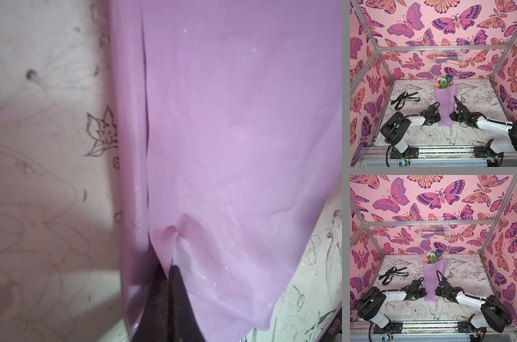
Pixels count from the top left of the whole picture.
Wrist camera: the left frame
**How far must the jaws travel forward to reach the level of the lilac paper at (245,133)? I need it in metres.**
0.026

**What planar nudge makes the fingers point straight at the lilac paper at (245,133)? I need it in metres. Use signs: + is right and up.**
+0.038, +0.060

